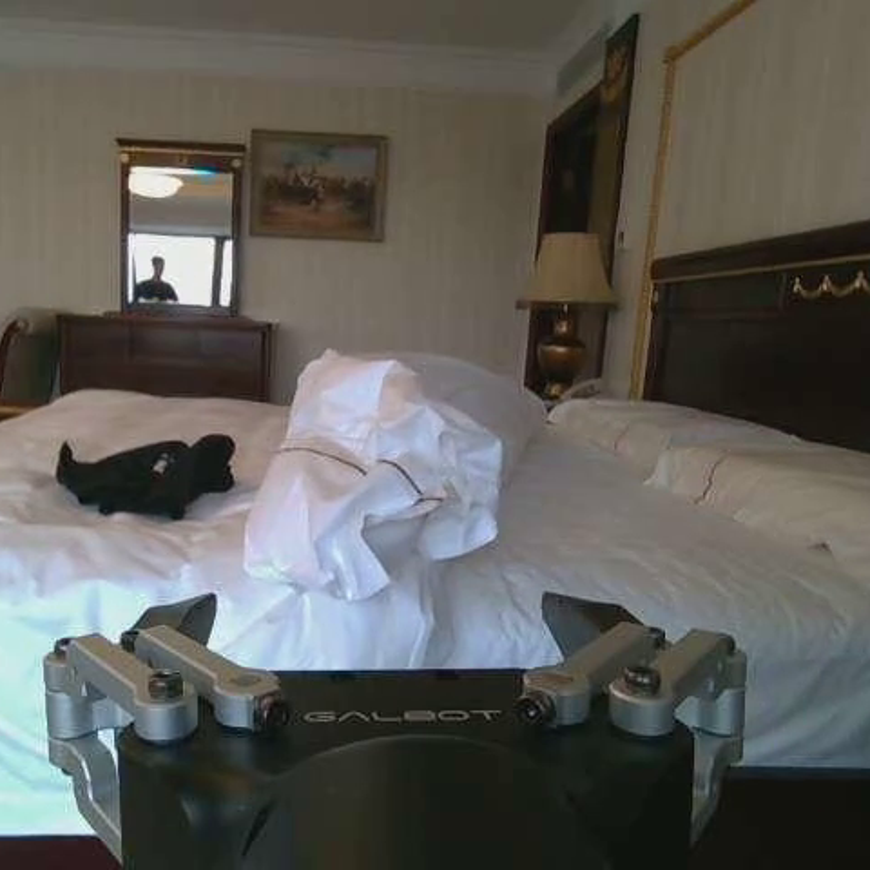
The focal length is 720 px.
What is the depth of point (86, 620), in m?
0.811
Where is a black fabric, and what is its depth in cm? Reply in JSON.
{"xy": [154, 479], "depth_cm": 115.7}
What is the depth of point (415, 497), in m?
0.763
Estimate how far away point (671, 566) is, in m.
1.031
